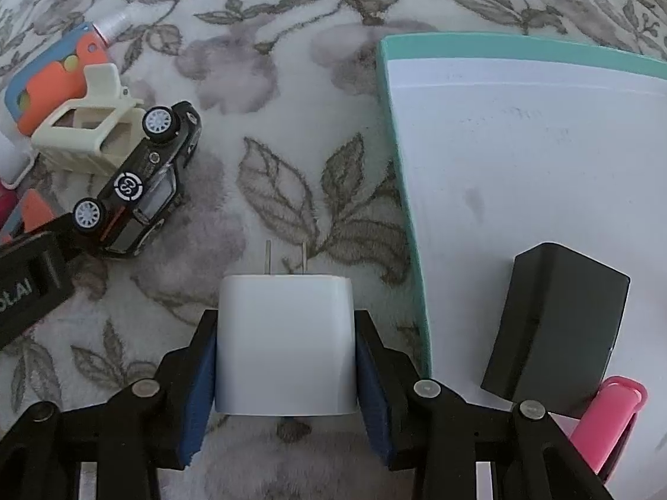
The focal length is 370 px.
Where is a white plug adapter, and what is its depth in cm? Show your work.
Pixel: (286, 329)
Endpoints: (217, 344), (354, 344)
Span in the image = 354 - 217 = 137 px
Physical span: about 3.9 cm
Distance from the camera = focal length * physical span / span in the image = 370 * 3.9 / 137 = 10.5 cm
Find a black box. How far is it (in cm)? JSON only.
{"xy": [563, 313], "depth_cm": 8.3}
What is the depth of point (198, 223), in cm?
14.6
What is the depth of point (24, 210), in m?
0.14
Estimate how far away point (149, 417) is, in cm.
6.8
